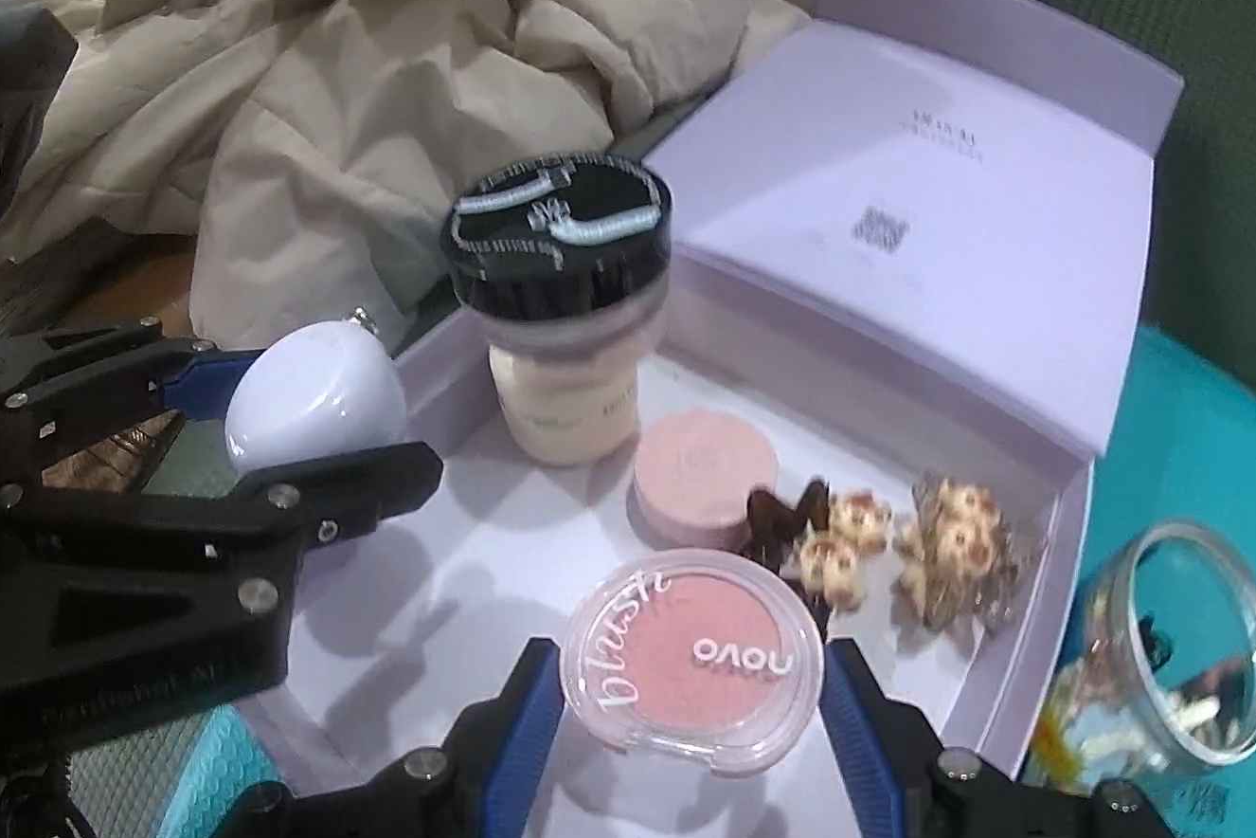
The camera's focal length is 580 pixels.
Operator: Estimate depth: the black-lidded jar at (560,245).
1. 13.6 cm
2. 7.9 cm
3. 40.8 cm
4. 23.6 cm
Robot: 1.
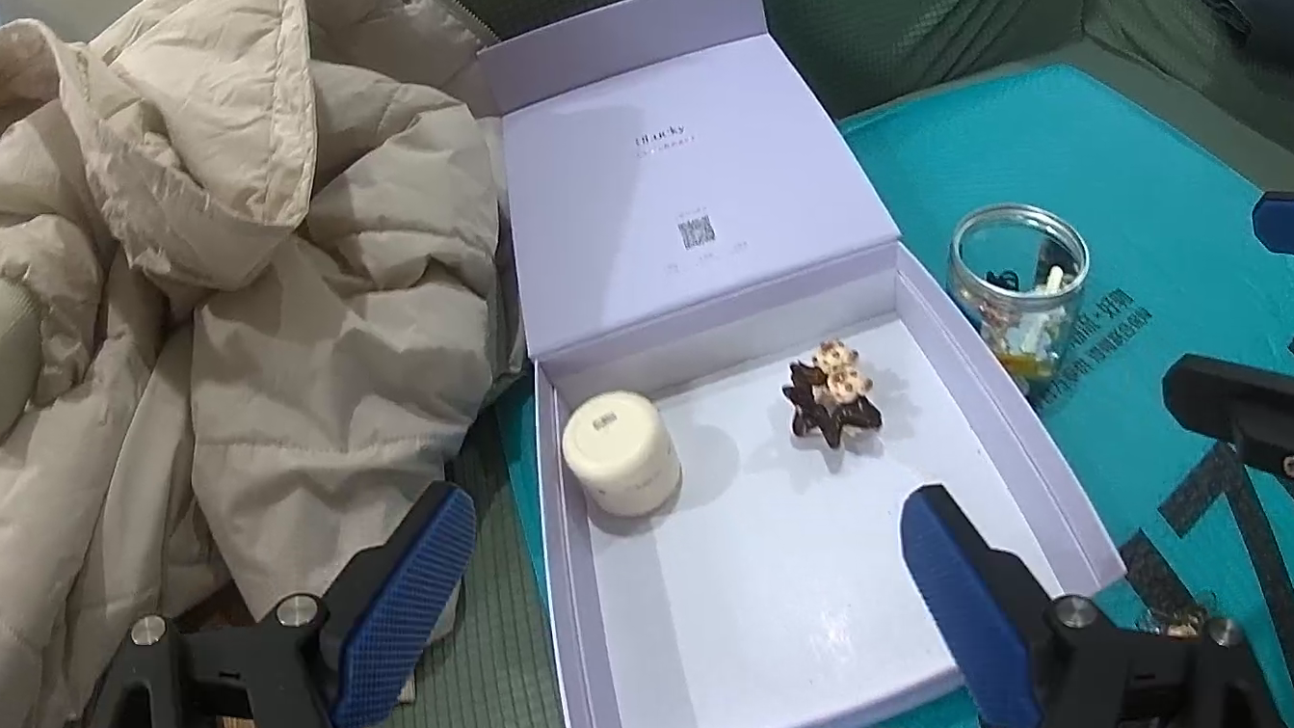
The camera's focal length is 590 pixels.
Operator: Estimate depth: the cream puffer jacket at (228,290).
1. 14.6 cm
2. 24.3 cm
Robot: 2.
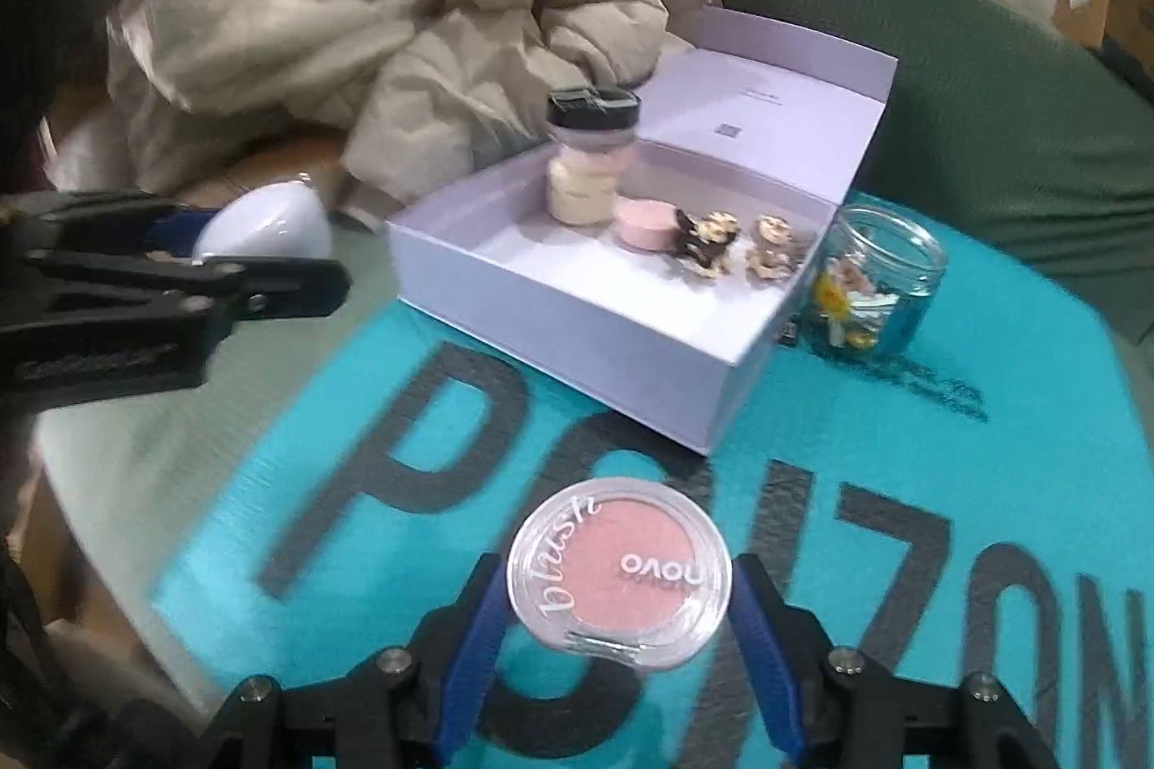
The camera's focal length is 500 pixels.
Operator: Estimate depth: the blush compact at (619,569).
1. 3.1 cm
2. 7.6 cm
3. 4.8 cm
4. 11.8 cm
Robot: 4.
